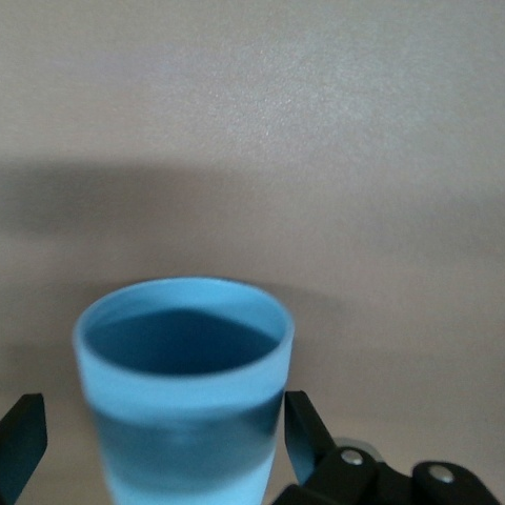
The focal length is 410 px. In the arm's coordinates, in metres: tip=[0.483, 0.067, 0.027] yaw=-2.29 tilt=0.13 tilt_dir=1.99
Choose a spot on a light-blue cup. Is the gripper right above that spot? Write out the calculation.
Light-blue cup: pixel (184, 357)
Spot straight below the gripper: (166, 402)
Gap right in the image ≈ 0.005 m
Gap up in the image ≈ 0.006 m
Image right, in the arm's axes = (cos(yaw), sin(yaw)) = (cos(-2.29), sin(-2.29)) = (-0.659, -0.752)
Image up, in the arm's axes = (-sin(yaw), cos(yaw)) = (0.752, -0.659)
Move = gap right * image right + gap up * image up = 0.005 * (-0.659, -0.752) + 0.006 * (0.752, -0.659) = (0.001, -0.008) m
Goal = tip + move = (0.483, 0.067) + (0.001, -0.008) = (0.484, 0.059) m
Length of the move = sqrt(0.001^2 + (-0.008)^2) = 0.008 m
Lined up (within 0.02 m)? 0.008 < 0.02, so yes
